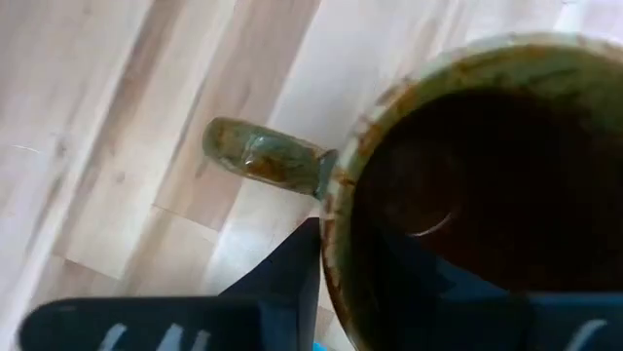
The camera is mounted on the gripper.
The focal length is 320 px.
**Question:** left/right distance from the fingertips to the mug at 563,66
Report lengths in cm. Roughly is fine. Write numbers in words.
**Answer:** five centimetres right

**Question:** Seen from my wrist camera, is the mug at 563,66 above or below my line, and how far? Report lengths in cm. Roughly is fine. Write numbers in words.
**Answer:** five centimetres up

**Question:** What distance separates the mug at 563,66 from the camera? Report lengths in cm. Roughly is fine. Write numbers in words.
**Answer:** eight centimetres

